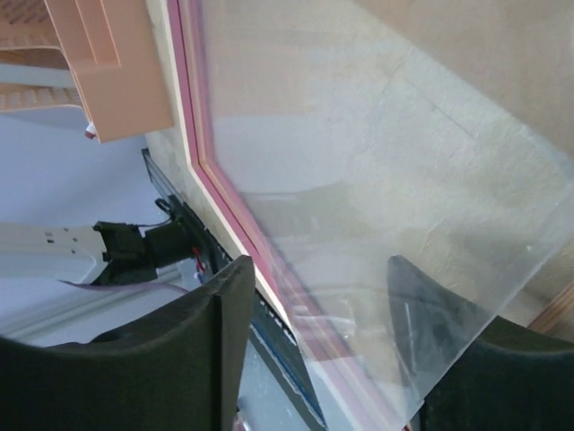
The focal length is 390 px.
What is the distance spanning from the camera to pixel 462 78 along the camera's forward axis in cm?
11.9

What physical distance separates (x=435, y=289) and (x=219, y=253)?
0.40m

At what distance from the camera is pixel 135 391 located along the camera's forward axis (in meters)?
0.06

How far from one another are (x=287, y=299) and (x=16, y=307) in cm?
74.9

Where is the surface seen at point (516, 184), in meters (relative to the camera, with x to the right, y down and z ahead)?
(0.072, -0.010, 0.115)

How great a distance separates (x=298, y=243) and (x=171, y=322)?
7.97 inches

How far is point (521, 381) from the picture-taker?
4.6 cm

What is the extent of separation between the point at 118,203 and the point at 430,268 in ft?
2.69

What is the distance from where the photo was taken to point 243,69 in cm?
27.0

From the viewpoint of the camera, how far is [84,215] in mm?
842

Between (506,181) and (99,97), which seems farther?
(99,97)

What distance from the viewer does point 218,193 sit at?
1.351ft

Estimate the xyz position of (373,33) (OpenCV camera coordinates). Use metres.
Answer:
(0.034, -0.070, 0.148)

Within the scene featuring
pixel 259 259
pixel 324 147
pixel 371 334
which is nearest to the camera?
pixel 324 147

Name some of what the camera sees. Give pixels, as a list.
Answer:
- clear pane [386,135]

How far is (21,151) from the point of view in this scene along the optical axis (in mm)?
741

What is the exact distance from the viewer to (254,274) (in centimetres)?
13.3

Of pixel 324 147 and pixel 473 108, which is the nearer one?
pixel 473 108
